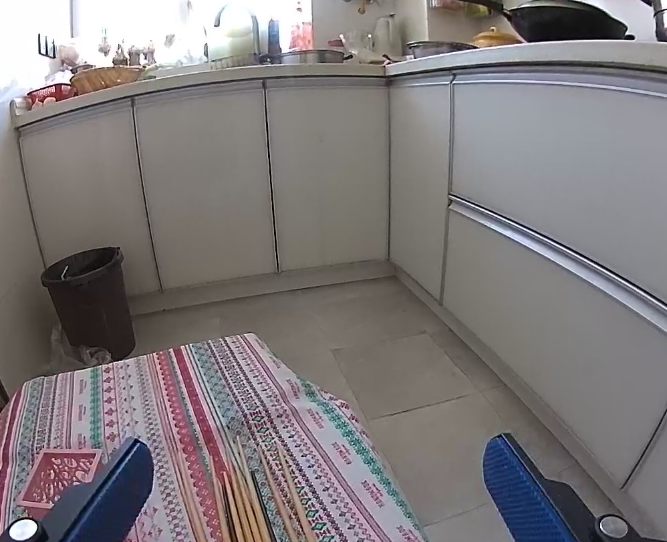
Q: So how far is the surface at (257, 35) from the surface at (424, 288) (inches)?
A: roughly 47in
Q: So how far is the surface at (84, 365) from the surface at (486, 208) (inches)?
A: roughly 43in
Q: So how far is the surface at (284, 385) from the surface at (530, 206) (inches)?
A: roughly 23in
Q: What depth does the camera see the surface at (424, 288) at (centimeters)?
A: It's about 127cm away.
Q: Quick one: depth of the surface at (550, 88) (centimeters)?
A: Somewhere near 63cm.
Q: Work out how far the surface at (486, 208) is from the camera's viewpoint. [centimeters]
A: 90cm from the camera.
